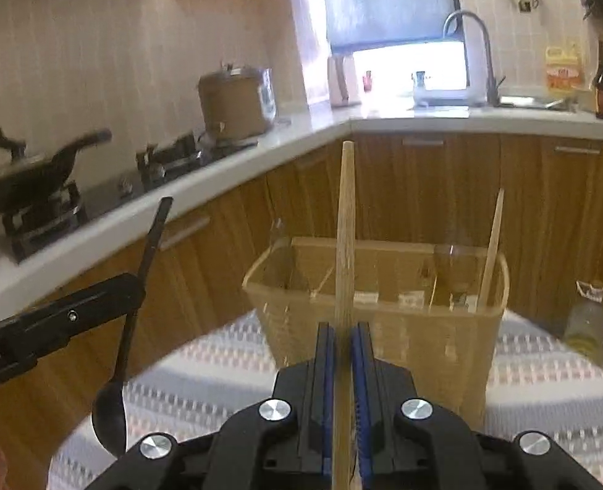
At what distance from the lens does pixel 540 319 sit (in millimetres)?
1171

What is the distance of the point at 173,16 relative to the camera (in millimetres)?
1244

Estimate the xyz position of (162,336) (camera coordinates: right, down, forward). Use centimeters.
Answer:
(-30.7, 19.7, 77.9)

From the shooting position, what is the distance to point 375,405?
82 mm

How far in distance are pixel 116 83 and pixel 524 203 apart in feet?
4.66

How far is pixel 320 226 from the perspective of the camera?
1.23 meters

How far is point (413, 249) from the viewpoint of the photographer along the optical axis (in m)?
0.28

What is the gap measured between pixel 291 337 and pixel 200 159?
0.83 metres

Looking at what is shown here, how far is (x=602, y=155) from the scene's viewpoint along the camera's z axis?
2.662 feet

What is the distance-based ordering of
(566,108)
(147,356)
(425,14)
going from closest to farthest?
(147,356) < (566,108) < (425,14)

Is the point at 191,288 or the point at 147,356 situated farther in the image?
the point at 191,288

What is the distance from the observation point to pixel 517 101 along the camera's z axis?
1185mm

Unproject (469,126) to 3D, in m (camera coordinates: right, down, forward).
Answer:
(0.498, -0.357, 1.023)

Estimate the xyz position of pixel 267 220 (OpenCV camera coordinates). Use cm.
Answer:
(-9.2, -6.6, 101.3)

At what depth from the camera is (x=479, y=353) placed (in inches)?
8.67

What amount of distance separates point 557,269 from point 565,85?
2.456 feet

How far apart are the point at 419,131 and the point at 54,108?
118.5cm

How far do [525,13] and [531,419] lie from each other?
62.45 inches

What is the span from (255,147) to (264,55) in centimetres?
92.6

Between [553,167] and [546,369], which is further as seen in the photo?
[553,167]

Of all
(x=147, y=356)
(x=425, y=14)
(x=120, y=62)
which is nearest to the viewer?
(x=147, y=356)

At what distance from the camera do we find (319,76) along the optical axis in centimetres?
172.0

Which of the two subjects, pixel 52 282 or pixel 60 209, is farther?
pixel 60 209
